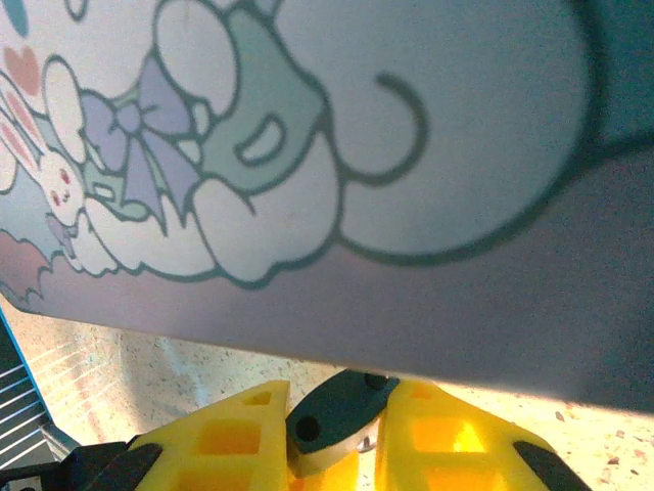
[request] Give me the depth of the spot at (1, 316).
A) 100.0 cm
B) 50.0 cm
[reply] B)
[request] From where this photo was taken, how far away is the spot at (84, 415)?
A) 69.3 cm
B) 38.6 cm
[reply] B)
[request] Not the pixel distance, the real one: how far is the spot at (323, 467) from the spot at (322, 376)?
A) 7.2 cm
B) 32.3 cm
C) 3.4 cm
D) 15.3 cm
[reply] A)
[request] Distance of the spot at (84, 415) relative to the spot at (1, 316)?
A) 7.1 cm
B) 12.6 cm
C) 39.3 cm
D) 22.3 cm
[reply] D)
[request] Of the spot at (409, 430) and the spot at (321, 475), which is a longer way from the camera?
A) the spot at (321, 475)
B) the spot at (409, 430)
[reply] A)
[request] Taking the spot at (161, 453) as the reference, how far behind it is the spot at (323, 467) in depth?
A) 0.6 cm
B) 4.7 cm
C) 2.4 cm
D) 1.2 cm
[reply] C)
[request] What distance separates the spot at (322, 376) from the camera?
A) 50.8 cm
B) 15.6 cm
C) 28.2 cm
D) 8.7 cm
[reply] B)
